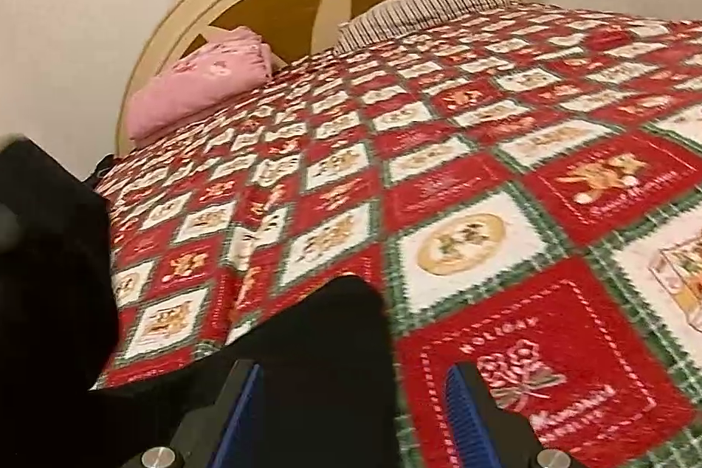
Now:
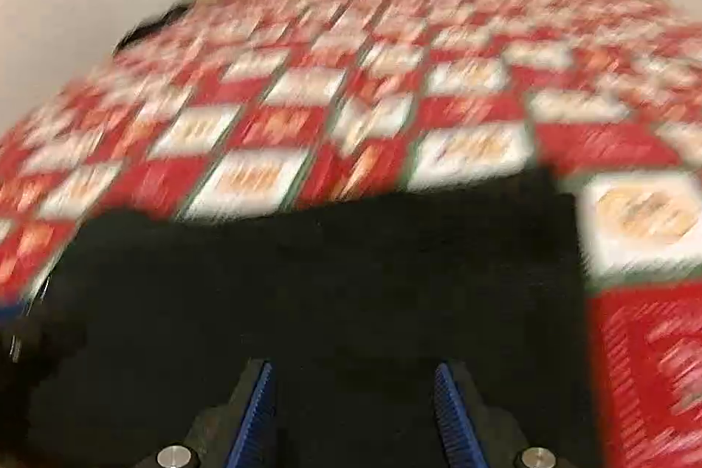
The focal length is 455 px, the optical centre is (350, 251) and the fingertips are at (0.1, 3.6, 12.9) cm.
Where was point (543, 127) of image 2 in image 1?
[390, 192]
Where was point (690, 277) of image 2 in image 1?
[497, 287]
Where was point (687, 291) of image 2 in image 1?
[494, 302]
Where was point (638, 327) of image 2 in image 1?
[445, 354]
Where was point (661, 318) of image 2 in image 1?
[468, 338]
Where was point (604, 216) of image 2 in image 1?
[422, 261]
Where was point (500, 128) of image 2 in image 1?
[357, 206]
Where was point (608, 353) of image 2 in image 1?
[415, 389]
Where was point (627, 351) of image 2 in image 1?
[432, 381]
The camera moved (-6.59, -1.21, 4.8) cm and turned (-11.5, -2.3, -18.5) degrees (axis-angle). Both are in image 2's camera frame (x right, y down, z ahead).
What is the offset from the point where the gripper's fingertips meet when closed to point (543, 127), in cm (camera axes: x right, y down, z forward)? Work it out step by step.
In image 1: (390, 192)
Lens distortion: too large to triangulate
Depth ≈ 28.7 cm
Right of the camera ≈ 13.4 cm
Down from the camera ≈ -8.6 cm
From the fingertips = (right, down, depth) - fingertips = (13.4, -8.6, 28.7) - (0.1, 3.6, 12.9) = (13.3, -12.2, 15.8) cm
Between the fingers? no
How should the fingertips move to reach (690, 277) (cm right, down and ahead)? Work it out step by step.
In image 1: (497, 287)
Lens distortion: too large to triangulate
Depth ≈ 14.9 cm
Right of the camera ≈ 14.1 cm
Down from the camera ≈ 1.1 cm
From the fingertips = (right, down, depth) - fingertips = (14.1, 1.1, 14.9) - (0.1, 3.6, 12.9) = (14.0, -2.5, 2.0) cm
Between the fingers? no
